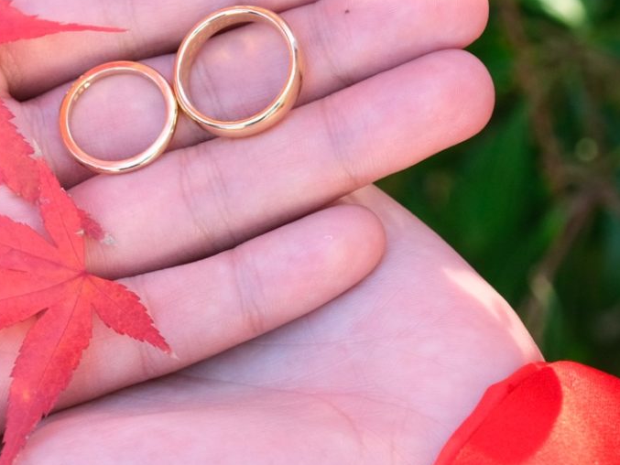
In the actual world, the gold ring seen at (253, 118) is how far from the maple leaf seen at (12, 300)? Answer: About 5.3cm.
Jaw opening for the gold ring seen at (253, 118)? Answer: About 2.2cm.
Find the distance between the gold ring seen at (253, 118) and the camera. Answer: About 28.2cm.
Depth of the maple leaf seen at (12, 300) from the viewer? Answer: About 26.2cm.
